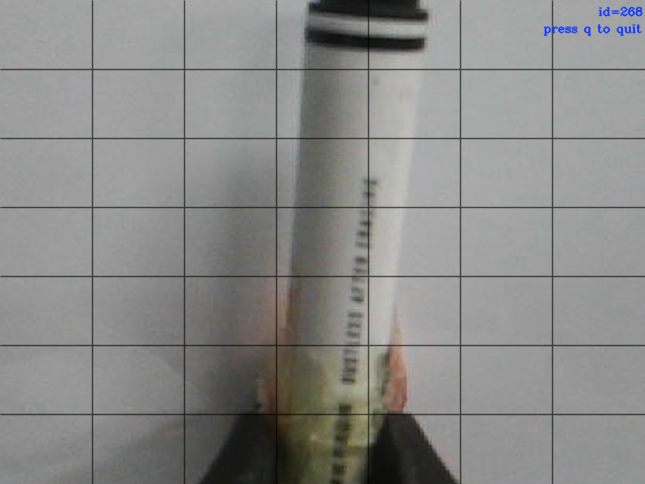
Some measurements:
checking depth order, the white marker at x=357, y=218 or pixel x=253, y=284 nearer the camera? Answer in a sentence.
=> Looking at the white marker at x=357, y=218 and pixel x=253, y=284, the camera sits closer to the white marker at x=357, y=218.
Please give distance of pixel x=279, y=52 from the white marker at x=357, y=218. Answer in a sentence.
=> Pixel x=279, y=52 and the white marker at x=357, y=218 sit about 3.8 cm from each other.
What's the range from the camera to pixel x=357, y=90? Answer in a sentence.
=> The z-distance from the camera to pixel x=357, y=90 is 8.8 cm.
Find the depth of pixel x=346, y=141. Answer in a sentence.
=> The range from the camera to pixel x=346, y=141 is 9.0 cm.
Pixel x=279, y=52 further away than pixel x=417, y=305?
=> no
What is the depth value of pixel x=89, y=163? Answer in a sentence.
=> The camera is separated from pixel x=89, y=163 by 11.6 cm.
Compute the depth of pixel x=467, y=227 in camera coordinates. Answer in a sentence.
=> Relative to the camera, pixel x=467, y=227 sits at a depth of 13.8 cm.
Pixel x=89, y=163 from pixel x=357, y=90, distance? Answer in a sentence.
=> As the crow flies, pixel x=89, y=163 to pixel x=357, y=90 is 4.8 cm.
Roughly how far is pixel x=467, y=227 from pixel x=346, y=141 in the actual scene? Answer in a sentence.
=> Pixel x=467, y=227 and pixel x=346, y=141 are 5.5 cm apart.
